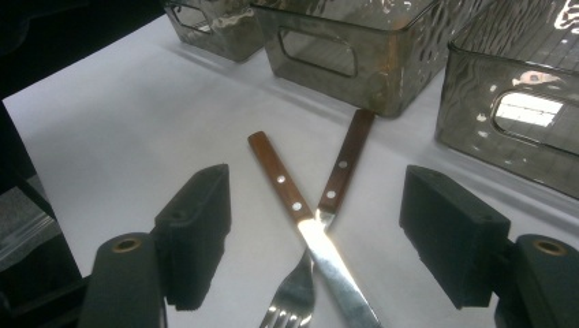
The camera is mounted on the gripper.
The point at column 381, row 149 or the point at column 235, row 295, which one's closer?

the point at column 235, row 295

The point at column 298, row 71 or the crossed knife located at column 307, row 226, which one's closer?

the crossed knife located at column 307, row 226

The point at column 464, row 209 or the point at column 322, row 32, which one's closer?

the point at column 464, row 209

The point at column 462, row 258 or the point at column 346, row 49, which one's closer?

the point at column 462, row 258

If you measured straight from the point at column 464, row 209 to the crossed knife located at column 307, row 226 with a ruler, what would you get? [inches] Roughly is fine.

5 inches

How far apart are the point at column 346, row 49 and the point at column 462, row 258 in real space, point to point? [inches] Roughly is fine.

8 inches

